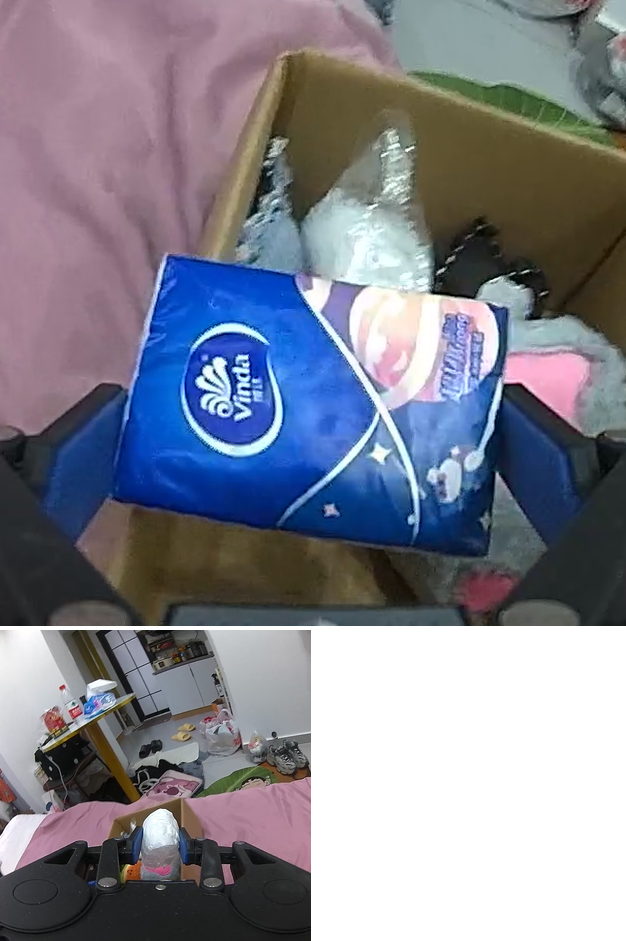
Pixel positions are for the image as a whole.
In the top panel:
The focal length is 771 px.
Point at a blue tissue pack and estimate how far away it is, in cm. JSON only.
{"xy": [315, 404], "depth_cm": 13.1}
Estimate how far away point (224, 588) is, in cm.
22.2
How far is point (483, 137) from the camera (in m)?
0.265
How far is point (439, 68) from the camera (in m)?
1.158
